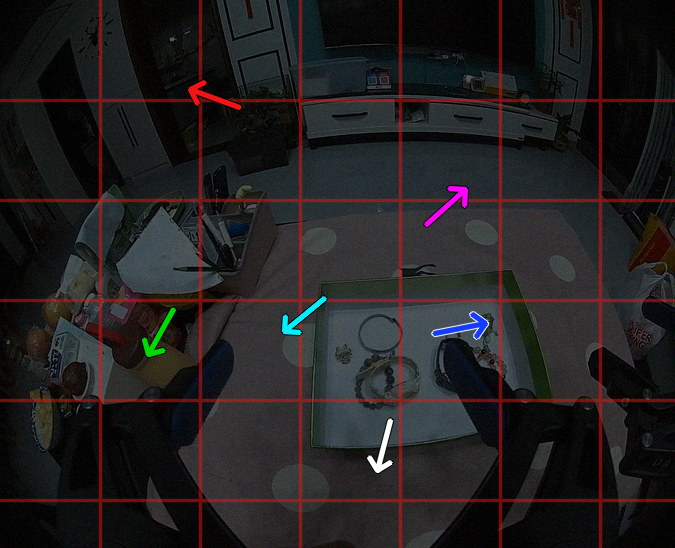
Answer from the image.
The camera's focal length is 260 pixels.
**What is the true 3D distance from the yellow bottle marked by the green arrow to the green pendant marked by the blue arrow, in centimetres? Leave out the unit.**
45.8

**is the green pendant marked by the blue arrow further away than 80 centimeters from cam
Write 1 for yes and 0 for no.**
0

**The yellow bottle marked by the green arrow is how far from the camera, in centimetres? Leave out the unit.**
24.2

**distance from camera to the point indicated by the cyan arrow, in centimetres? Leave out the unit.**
37.9

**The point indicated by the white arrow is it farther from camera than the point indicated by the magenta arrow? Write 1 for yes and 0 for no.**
0

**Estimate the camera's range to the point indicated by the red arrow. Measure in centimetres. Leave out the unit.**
219.3

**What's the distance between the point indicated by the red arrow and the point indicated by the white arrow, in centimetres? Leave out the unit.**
357.8

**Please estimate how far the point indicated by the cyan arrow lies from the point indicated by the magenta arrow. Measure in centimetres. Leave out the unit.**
130.3

